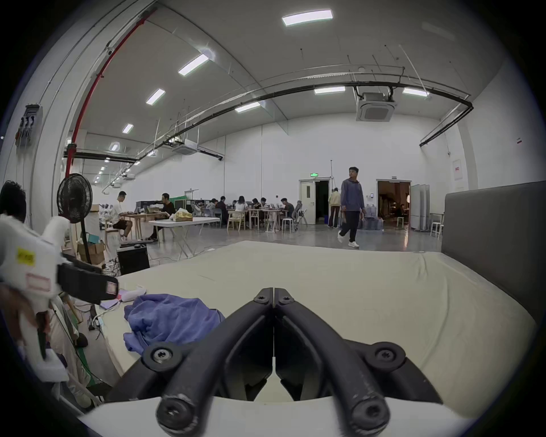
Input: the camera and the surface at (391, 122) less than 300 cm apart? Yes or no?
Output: no
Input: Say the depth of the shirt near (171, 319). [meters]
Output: 0.371
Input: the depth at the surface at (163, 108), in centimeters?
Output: 480.0
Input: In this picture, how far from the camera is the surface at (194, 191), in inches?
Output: 395.6
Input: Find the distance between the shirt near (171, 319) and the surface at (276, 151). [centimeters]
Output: 812.8
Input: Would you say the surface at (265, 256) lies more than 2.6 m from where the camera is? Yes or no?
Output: no
